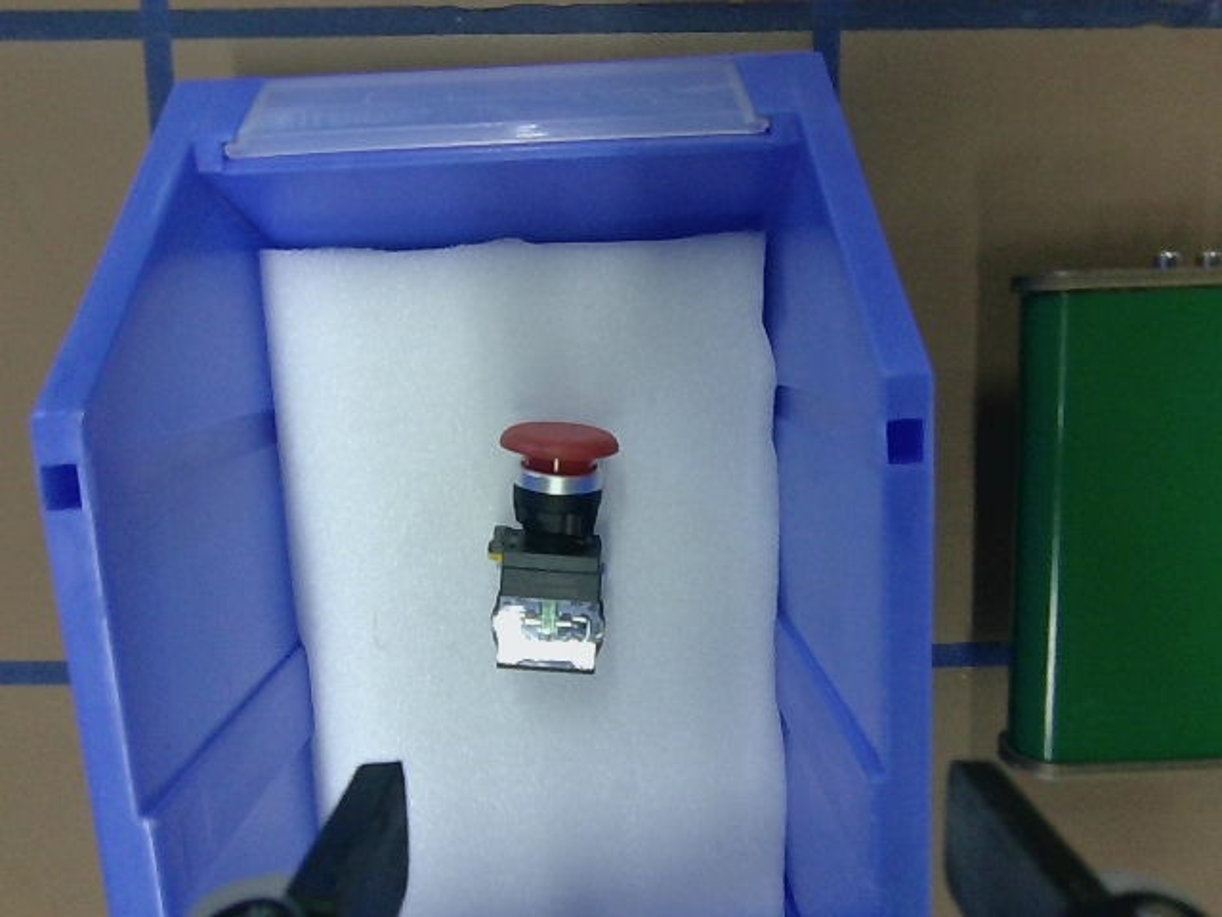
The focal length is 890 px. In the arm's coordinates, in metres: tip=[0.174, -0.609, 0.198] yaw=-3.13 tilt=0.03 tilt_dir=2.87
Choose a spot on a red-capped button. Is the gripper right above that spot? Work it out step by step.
Red-capped button: pixel (552, 553)
Going straight down, the gripper lands at: (642, 571)
Gap right in the image ≈ -0.030 m
Gap up in the image ≈ 0.013 m
Image right, in the arm's axes = (cos(yaw), sin(yaw)) = (cos(-3.13), sin(-3.13)) = (-1.000, -0.012)
Image up, in the arm's axes = (-sin(yaw), cos(yaw)) = (0.012, -1.000)
Move = gap right × image right + gap up × image up = -0.030 × (-1.000, -0.012) + 0.013 × (0.012, -1.000) = (0.030, -0.013) m
Goal = tip + move = (0.174, -0.609) + (0.030, -0.013) = (0.204, -0.622) m
Length of the move = √(0.030² + (-0.013)²) = 0.033 m
Lined up (within 0.02 m)? 0.033 ≥ 0.02, so no
